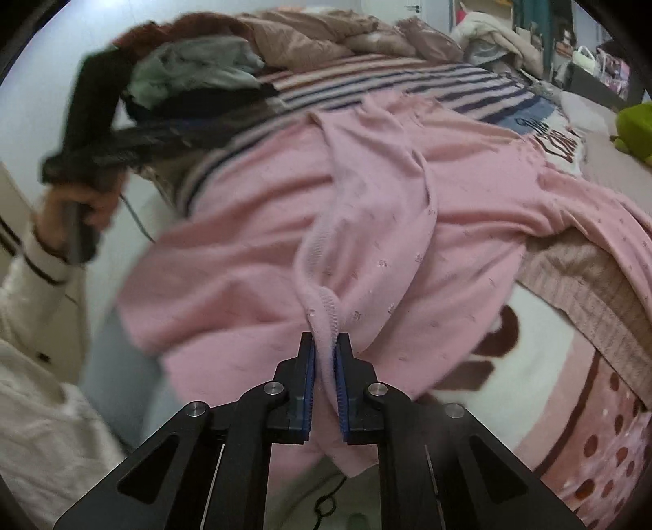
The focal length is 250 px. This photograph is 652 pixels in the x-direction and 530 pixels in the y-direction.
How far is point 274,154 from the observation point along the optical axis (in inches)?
11.11

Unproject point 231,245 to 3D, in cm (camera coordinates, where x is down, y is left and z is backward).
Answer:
(-2.7, 7.7, -20.7)

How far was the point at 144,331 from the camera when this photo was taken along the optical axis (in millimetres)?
159

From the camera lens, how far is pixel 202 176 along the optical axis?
30.9 centimetres

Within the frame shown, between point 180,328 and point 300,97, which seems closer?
point 180,328

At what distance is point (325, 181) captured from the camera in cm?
23.3

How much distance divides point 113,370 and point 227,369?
152mm

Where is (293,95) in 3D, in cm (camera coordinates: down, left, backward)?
(-40.4, 6.0, -45.0)

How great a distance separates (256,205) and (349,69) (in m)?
0.699

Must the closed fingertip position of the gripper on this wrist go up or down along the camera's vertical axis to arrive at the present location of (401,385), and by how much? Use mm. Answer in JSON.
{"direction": "down", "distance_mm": 26}

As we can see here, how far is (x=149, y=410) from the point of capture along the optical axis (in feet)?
0.485

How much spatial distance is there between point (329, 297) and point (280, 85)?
670 millimetres

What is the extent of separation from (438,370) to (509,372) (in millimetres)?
54

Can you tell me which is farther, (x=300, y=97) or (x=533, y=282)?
(x=300, y=97)

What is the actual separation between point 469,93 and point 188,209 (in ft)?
2.320

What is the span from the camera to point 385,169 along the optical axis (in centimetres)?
22.2

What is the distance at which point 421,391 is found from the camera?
0.420ft

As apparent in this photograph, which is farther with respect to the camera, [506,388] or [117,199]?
[117,199]

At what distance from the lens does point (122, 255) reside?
36.63 inches

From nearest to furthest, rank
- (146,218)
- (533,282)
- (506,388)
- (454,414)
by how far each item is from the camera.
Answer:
(454,414)
(506,388)
(533,282)
(146,218)

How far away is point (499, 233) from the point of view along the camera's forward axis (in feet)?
0.547

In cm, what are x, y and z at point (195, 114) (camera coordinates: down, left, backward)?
(-24.7, 19.0, -28.8)

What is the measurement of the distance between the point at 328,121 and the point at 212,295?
27.1 cm

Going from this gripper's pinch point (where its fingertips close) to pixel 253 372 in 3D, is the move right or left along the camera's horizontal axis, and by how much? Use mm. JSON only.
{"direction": "left", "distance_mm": 40}

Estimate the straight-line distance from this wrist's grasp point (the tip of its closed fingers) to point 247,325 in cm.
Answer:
6.5

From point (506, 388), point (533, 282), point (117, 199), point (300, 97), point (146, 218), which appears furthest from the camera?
point (146, 218)

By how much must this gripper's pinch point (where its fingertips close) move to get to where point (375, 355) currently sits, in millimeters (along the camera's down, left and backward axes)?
(9, -31, -10)
